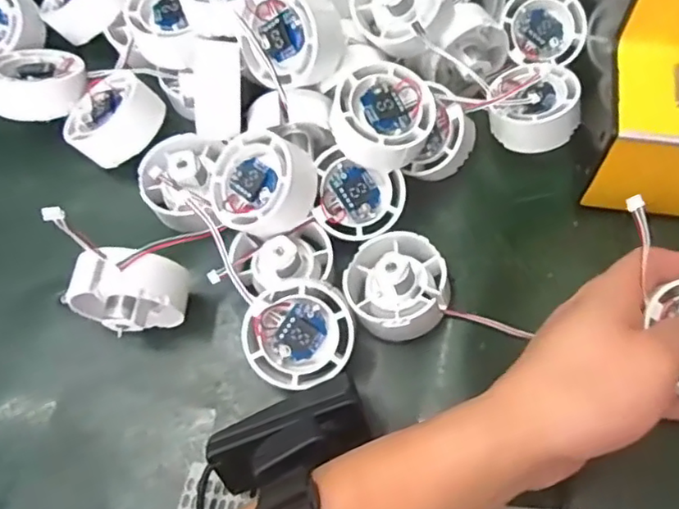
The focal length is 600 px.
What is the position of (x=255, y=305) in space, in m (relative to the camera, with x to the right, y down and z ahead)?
(-0.040, 0.025, 0.304)

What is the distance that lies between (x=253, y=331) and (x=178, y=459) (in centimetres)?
7.6

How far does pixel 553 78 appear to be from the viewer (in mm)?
349

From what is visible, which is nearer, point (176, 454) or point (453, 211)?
point (176, 454)

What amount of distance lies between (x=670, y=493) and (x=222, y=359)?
0.791ft

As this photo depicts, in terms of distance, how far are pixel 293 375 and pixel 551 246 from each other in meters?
0.166

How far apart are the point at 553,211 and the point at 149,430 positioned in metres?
0.256

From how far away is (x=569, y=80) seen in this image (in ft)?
1.122

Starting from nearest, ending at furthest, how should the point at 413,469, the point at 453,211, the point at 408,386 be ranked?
the point at 413,469, the point at 408,386, the point at 453,211

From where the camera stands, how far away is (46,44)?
0.420 m

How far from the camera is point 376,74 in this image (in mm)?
326

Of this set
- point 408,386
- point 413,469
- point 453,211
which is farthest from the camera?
point 453,211

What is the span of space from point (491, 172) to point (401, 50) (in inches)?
3.59

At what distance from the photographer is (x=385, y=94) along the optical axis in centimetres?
32.5

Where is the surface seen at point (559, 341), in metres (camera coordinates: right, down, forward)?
(0.090, 0.035, 0.234)

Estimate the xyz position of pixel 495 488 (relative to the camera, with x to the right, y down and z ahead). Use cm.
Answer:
(5.8, 8.8, 21.8)

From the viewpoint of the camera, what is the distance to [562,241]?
1.124 feet

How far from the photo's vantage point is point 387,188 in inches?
13.32

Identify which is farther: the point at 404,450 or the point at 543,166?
the point at 543,166

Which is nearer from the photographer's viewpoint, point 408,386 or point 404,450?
point 404,450

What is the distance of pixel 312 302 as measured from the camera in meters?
0.305

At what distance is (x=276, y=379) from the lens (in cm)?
30.4

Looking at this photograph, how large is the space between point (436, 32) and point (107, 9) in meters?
0.219
